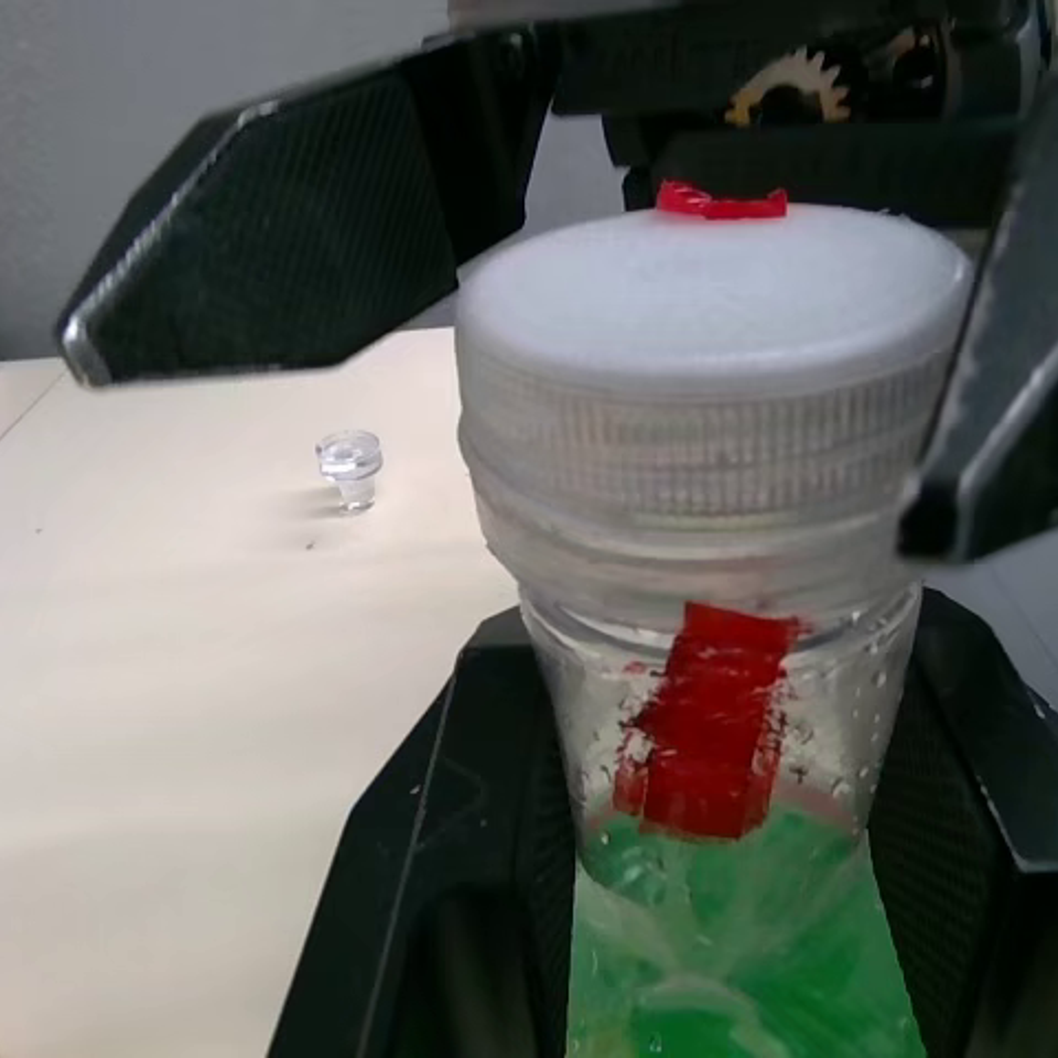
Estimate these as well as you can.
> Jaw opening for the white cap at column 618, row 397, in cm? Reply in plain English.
roughly 3.1 cm
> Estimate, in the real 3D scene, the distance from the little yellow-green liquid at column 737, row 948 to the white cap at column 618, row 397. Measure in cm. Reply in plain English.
It's about 5.2 cm.
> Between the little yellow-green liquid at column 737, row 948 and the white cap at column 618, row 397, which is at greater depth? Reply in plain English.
The little yellow-green liquid, by depth.
